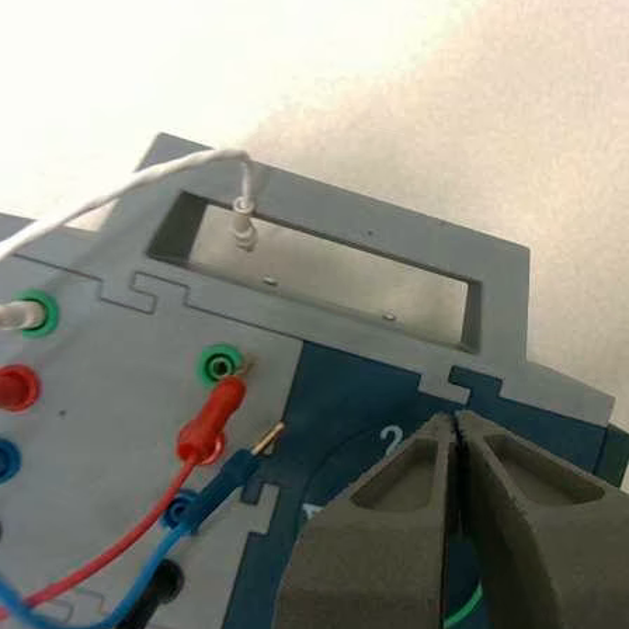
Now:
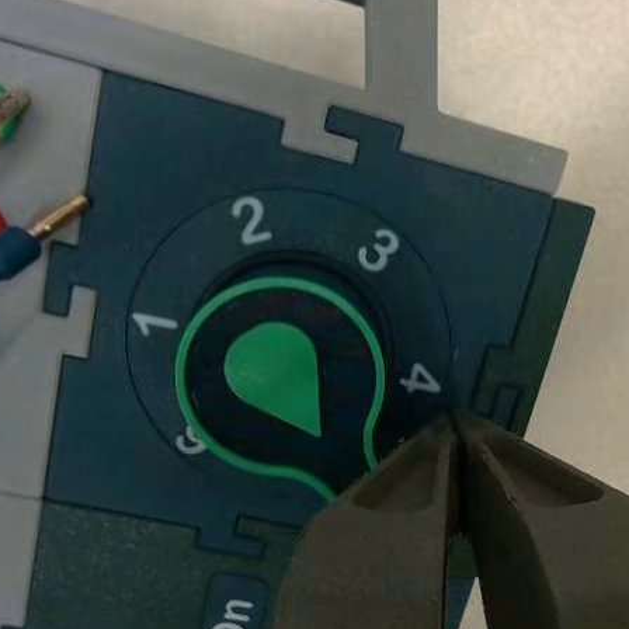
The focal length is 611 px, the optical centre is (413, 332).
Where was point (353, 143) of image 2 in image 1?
[467, 391]
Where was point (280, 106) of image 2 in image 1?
[419, 366]
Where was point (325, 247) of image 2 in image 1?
hidden
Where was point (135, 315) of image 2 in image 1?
[304, 504]
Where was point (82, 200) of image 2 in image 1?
[281, 425]
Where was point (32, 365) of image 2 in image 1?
[227, 539]
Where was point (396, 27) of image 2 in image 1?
[499, 317]
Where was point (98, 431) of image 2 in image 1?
[267, 590]
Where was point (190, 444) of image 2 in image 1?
hidden
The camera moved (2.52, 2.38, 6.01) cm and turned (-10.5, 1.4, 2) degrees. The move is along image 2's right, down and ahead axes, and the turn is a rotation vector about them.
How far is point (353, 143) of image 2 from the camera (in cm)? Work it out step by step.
Match in image 1: (467, 391)
Lens distortion: small
With the camera's turn undone = (467, 391) rotated by (10.5, -1.4, -2) degrees = (452, 277)
Parallax in y = 277 − 143 = 134 px
Pixels from centre = 277 − 332 = -55 px
Depth = (focal length × move down − pixels from centre × move ahead) ÷ parallax = (611 × 2.38 − (-55) × 6.01) ÷ 134 = (1454.18 − (-330.55)) ÷ 134 = 1784.73 ÷ 134 = 13.3 cm
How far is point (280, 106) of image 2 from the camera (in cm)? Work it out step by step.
Match in image 1: (419, 366)
Lens distortion: small
With the camera's turn undone = (419, 366) rotated by (10.5, -1.4, -2) degrees = (403, 254)
Parallax in y = 254 − 106 = 148 px
Pixels from centre = 254 − 332 = -78 px
Depth = (focal length × move down − pixels from centre × move ahead) ÷ parallax = (611 × 2.38 − (-78) × 6.01) ÷ 148 = (1454.18 − (-468.78)) ÷ 148 = 1922.96 ÷ 148 = 13.0 cm
